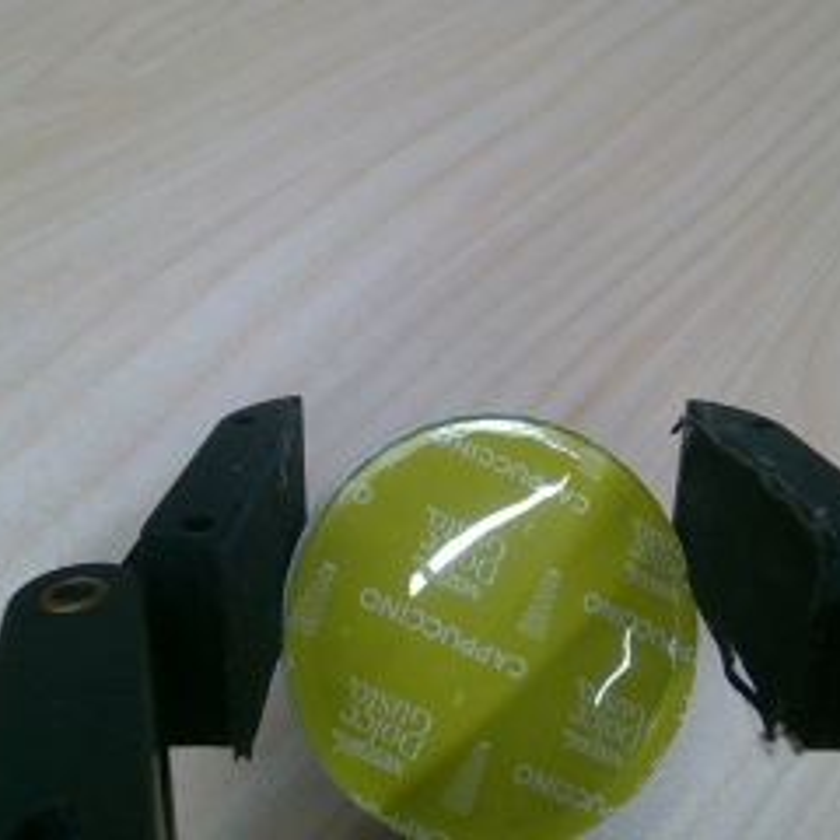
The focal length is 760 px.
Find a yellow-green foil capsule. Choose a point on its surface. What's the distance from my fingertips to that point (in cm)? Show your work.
Where the fingertips would meet: at (499, 463), depth ≈ 11.2 cm
Yellow-green foil capsule: at (488, 603), depth ≈ 7.8 cm
Ahead = object depth - fingertip depth = 7.8 - 11.2 = -3.4 cm
Right of the fingertips ≈ -0.4 cm
Down from the fingertips ≈ 1.2 cm
Distance = √(ahead² + right² + down²) = √((-3.4)² + (-0.4)² + 1.2²) = 3.6 cm
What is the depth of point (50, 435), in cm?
13.6
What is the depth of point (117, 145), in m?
0.168
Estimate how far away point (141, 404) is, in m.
0.142
